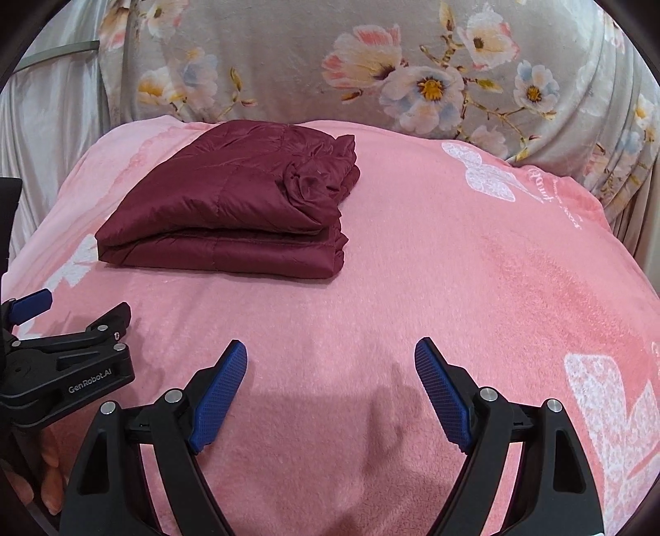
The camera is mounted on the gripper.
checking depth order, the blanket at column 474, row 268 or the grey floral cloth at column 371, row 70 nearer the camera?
blanket

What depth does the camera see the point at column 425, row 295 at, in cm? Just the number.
19.0

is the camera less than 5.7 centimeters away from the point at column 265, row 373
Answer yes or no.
no

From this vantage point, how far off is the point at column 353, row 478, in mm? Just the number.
96

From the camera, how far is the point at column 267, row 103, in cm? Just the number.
52.1

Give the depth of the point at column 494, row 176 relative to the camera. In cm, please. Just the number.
43.7

